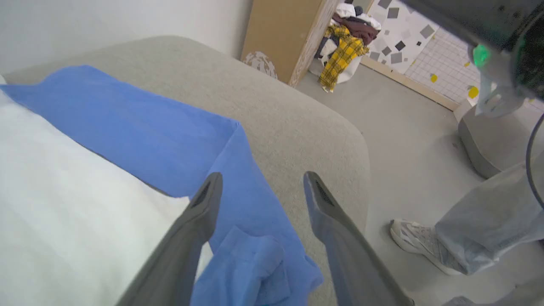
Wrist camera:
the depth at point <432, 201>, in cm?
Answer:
115.6 centimetres
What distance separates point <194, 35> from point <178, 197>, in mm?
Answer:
677 millimetres
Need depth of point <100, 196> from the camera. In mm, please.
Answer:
171 millimetres
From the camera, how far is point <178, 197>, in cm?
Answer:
19.0 centimetres
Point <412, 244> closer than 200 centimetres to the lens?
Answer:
yes
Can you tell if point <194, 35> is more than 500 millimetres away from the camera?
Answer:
yes
